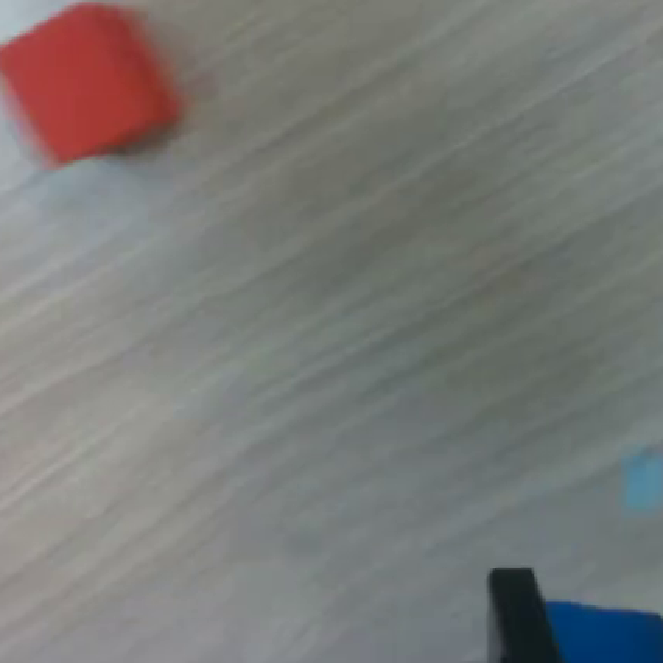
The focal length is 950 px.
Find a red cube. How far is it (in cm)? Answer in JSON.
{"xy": [84, 77], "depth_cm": 18.6}
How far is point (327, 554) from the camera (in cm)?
24.3
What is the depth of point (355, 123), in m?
0.213
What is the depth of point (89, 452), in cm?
23.7
